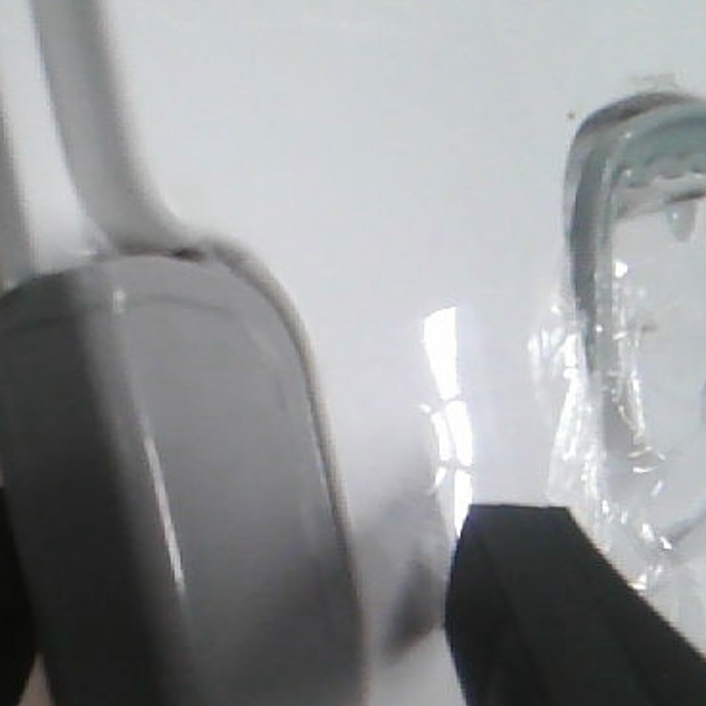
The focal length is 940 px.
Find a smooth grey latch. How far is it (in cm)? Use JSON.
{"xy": [162, 574], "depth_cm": 8.4}
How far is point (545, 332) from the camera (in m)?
0.139
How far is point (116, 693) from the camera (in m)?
0.088
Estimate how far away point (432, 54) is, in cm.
12.6
